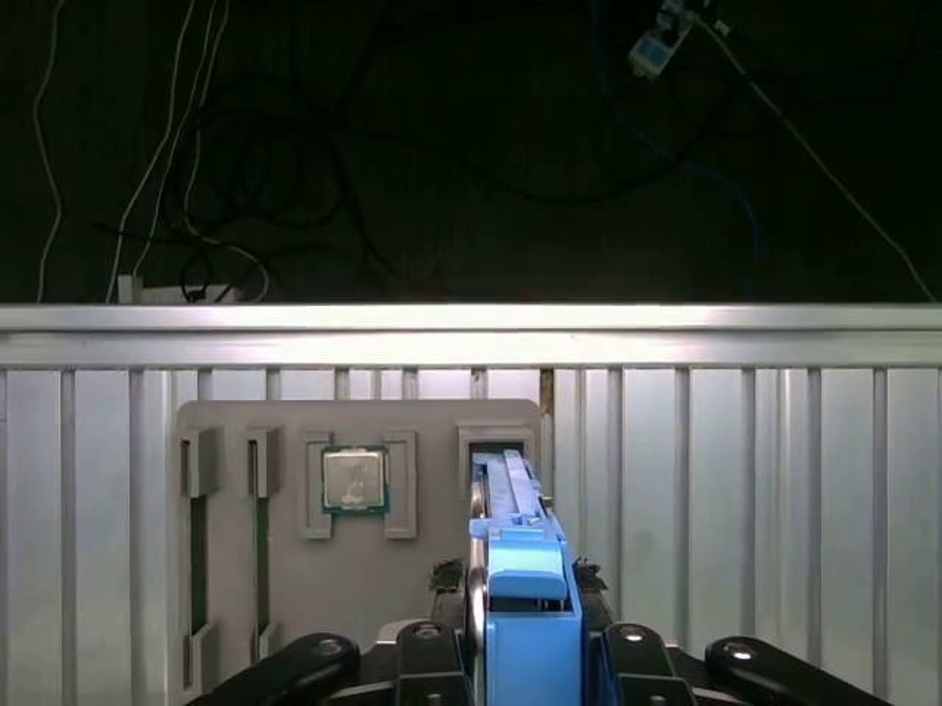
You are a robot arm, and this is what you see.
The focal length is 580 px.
Put a dot at the midpoint of the disk and the processor chip at (355, 480): is the processor chip at (355, 480) to the dot's left or right?
Answer: Left
An instruction says 'move ___ from the processor chip at (355, 480) to reach the disk' in the camera's view. Which word would make it wrong, right or left?
Answer: Left
Assuming identical actual sizes, which would cover more pixels: the processor chip at (355, 480) or the disk?
Answer: The disk
Advising a photographer using on-camera flash on two matching objects: which risks being overexposed, the processor chip at (355, 480) or the disk?
Answer: The disk
